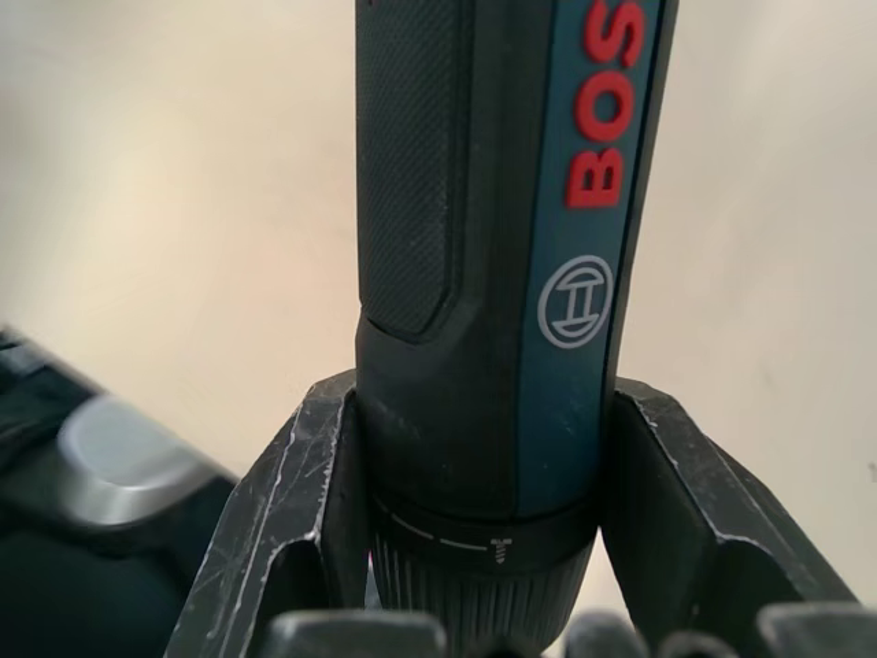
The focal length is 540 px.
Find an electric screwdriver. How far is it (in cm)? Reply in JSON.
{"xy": [507, 113], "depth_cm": 5.5}
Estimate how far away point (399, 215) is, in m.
0.062
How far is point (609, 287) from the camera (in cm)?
6.4
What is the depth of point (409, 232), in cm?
6.2
